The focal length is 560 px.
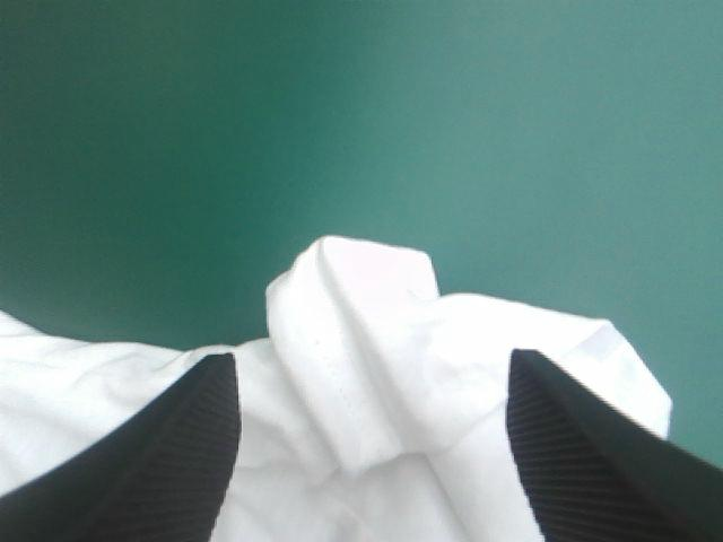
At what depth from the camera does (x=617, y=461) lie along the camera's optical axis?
0.077 metres

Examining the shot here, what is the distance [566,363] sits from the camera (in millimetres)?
182

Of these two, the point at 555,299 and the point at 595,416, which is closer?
the point at 595,416

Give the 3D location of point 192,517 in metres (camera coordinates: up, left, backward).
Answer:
(-0.046, 0.028, -0.095)

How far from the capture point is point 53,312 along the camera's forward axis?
218 mm

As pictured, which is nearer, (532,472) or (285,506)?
(532,472)

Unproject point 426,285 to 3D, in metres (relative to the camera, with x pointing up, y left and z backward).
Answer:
(-0.014, -0.023, -0.194)

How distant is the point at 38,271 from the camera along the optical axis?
221 mm

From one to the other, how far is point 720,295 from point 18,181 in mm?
260

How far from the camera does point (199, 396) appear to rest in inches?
3.87

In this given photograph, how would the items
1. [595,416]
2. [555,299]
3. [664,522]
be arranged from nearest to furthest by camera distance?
1. [664,522]
2. [595,416]
3. [555,299]

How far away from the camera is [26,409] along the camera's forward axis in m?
0.211

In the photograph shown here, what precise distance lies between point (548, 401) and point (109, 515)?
2.74 inches

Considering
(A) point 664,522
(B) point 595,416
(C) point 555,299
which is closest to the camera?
(A) point 664,522

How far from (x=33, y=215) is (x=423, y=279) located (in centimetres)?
15.7

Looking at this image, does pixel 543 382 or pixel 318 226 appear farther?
pixel 318 226

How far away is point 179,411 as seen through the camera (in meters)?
0.093

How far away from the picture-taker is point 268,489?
0.631 feet

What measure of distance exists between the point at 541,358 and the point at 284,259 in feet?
0.374

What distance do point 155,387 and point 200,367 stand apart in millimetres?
107

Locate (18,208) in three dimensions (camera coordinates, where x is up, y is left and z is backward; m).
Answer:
(0.015, 0.137, -0.225)

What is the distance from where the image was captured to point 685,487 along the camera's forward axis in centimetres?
7.0
